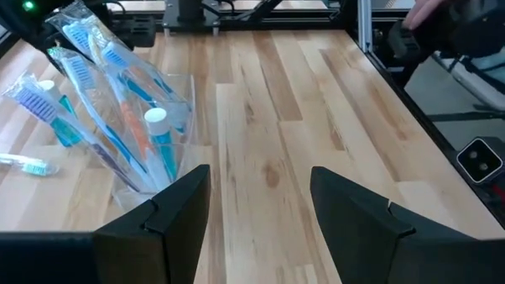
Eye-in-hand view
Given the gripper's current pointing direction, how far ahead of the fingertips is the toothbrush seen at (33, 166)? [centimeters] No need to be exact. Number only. 20
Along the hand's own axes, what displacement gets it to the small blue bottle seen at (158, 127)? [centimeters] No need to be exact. left 9, down 3, forward 17
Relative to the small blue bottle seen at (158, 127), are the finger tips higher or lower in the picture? Lower.
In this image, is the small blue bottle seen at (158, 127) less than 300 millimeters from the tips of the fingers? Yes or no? Yes.
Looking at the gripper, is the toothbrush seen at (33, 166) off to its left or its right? left
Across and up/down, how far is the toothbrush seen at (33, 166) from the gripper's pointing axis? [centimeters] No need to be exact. left 26, down 9
